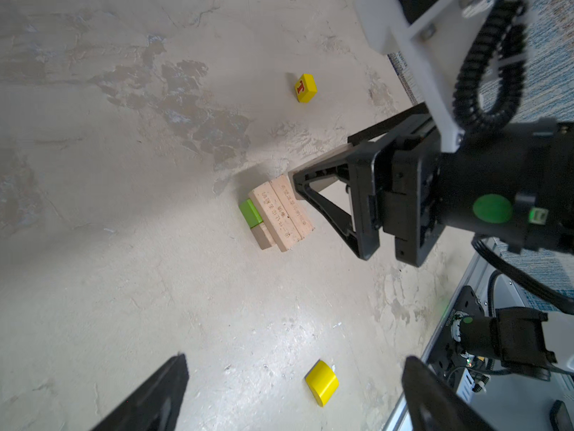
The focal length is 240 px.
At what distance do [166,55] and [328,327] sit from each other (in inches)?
15.25

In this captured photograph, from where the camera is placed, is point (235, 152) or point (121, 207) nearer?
point (121, 207)

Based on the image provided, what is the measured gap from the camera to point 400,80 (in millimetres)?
577

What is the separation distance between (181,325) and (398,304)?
1.078 ft

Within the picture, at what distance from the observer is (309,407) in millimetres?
290

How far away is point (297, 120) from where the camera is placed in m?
0.38

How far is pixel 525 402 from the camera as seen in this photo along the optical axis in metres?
0.51

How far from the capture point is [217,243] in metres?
0.28

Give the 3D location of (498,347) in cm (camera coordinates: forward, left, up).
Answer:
(35.9, -32.1, -18.6)

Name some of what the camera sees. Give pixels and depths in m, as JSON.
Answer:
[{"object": "lime-green brick", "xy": [250, 213], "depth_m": 0.287}]

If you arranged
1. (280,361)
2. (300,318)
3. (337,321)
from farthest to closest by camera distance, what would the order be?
(337,321) → (300,318) → (280,361)

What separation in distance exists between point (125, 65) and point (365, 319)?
43.3 centimetres

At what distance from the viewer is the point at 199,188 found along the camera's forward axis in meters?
0.28

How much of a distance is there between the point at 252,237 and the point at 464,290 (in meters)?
0.47

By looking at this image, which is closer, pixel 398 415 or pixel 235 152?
pixel 235 152

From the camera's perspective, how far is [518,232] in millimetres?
109

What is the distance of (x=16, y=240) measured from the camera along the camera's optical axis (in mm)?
206

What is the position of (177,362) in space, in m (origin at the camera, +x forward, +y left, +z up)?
(0.088, 0.038, -0.048)
